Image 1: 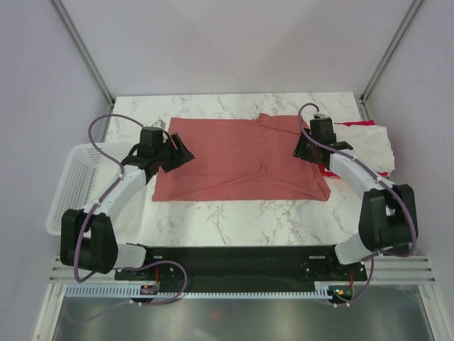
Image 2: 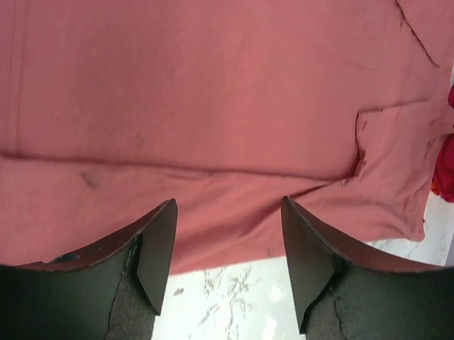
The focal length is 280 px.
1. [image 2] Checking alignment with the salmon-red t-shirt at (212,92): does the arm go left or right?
Left
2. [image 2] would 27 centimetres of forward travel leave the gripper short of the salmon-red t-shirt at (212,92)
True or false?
False
